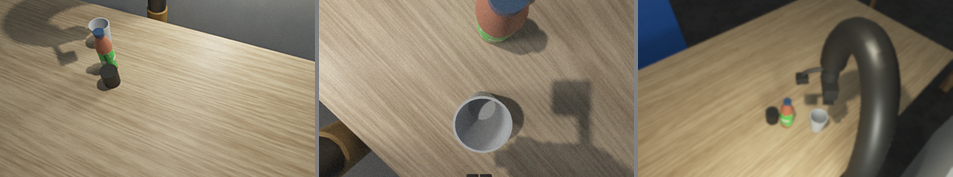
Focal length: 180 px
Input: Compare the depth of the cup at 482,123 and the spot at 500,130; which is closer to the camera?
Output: the spot at 500,130
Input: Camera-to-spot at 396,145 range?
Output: 314 millimetres
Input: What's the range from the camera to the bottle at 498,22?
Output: 151 millimetres
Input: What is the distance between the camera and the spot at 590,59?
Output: 281 millimetres
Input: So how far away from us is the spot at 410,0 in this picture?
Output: 272 millimetres
